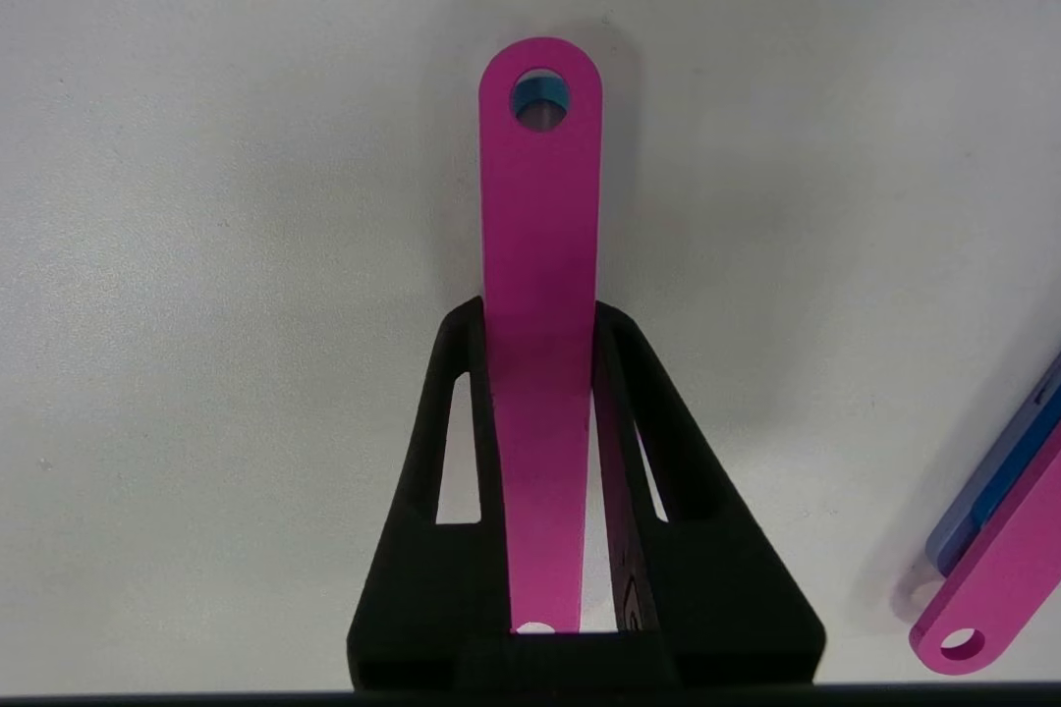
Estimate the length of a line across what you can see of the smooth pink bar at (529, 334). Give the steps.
Actual size ≈ 1.8 cm
Edges: (486, 334), (592, 334)
Size in the image = 592 − 486 = 106 px
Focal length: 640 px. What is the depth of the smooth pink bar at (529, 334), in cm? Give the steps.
Distance from the camera = focal length × actual size ÷ size in the image = 640 × 1.8 ÷ 106 = 10.9 cm
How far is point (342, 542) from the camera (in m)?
0.146
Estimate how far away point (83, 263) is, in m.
0.122
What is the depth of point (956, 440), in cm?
13.4
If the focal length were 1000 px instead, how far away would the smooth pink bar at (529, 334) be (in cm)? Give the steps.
Distance from the camera = focal length × actual size ÷ size in the image = 1000 × 1.8 ÷ 106 = 17.0 cm
